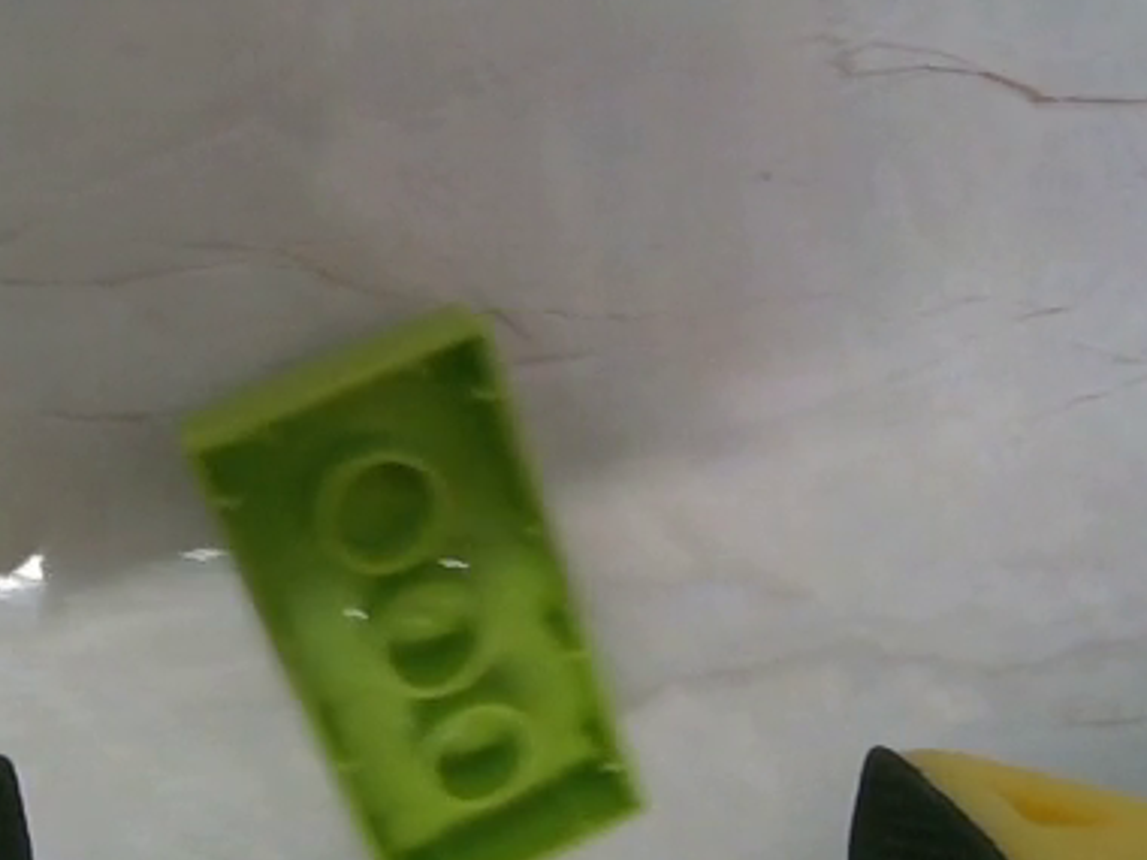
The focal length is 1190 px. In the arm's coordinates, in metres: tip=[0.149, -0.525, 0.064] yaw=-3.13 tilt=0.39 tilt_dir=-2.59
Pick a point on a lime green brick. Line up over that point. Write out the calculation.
Lime green brick: at (369, 481)
Spot straight below the gripper: (335, 638)
Gap right in the picture ≈ 0.004 m
Gap up in the picture ≈ 0.017 m
Picture right, in the arm's axes = (cos(yaw), sin(yaw)) = (cos(-3.13), sin(-3.13)) = (-1.000, -0.012)
Picture up, in the arm's axes = (-sin(yaw), cos(yaw)) = (0.012, -1.000)
Move = gap right × picture right + gap up × picture up = 0.004 × (-1.000, -0.012) + 0.017 × (0.012, -1.000) = (-0.004, -0.017) m
Target = tip + move = (0.149, -0.525) + (-0.004, -0.017) = (0.145, -0.542) m
Distance to move = √((-0.004)² + (-0.017)²) = 0.017 m
Lined up already (within 0.02 m)? 0.017 < 0.02, so yes
